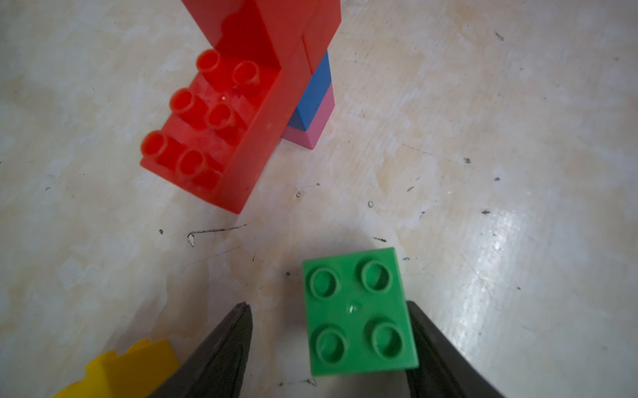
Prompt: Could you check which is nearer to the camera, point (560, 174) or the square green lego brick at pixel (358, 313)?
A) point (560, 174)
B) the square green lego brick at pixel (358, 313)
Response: B

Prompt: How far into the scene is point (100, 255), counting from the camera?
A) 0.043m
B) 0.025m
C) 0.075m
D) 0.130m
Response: D

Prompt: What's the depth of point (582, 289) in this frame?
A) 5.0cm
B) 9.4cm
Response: B

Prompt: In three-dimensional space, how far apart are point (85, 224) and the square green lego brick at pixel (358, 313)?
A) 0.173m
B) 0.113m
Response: A

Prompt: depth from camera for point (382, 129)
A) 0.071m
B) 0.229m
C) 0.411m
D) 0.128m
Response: D

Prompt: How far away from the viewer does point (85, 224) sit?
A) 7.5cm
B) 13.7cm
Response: B

